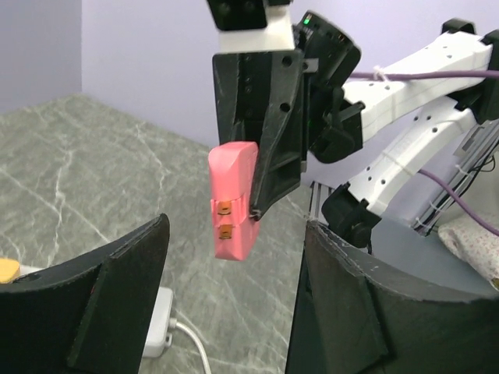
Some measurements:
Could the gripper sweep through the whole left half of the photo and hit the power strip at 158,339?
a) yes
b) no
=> a)
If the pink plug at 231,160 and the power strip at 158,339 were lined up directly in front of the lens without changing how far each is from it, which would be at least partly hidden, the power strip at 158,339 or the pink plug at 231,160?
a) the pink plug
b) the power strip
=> b)
